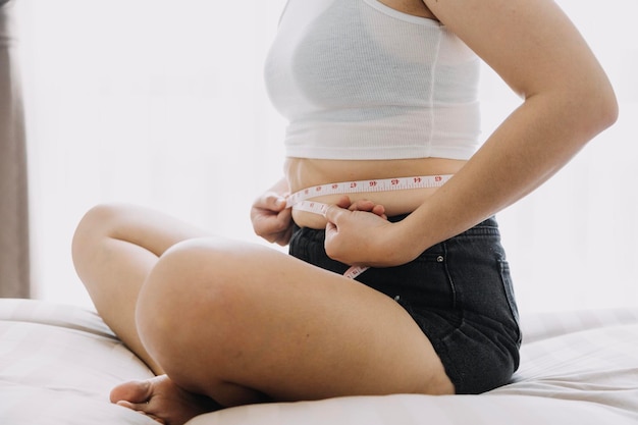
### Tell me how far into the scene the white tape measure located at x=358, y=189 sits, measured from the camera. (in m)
Roughly 1.224 m

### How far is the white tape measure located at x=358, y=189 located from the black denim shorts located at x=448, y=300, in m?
Roughly 0.162 m

